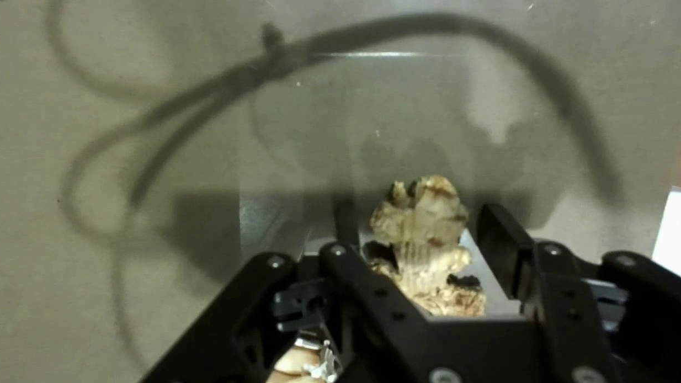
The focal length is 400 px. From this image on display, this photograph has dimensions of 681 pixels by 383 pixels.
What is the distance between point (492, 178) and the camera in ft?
0.54

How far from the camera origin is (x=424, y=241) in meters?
0.15

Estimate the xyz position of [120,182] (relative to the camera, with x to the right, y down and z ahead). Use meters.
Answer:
(-0.093, -0.004, 0.172)

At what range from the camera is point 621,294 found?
111mm

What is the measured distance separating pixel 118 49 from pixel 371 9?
0.10 meters

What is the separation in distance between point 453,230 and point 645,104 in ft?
0.29

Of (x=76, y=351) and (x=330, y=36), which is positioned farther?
(x=76, y=351)

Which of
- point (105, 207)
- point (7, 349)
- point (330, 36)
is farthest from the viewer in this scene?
point (7, 349)

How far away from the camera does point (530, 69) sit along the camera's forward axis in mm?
152

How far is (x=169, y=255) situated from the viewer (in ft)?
0.59

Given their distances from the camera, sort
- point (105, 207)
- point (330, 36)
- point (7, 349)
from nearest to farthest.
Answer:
point (330, 36) → point (105, 207) → point (7, 349)

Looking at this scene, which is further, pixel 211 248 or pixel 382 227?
pixel 211 248

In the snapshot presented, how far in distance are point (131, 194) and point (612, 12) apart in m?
0.20

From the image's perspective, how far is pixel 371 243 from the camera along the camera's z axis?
16.8 cm

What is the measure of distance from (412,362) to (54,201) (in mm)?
172

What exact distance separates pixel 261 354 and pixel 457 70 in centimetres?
12.0

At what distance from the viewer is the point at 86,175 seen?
0.563ft

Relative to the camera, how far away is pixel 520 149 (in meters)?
0.16

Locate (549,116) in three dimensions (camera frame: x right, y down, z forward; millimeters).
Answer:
(81, -29, 156)

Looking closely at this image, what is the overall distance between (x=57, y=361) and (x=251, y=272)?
15.0 centimetres

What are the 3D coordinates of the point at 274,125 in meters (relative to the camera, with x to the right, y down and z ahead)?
(-0.026, -0.026, 0.162)

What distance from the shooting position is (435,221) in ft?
0.50
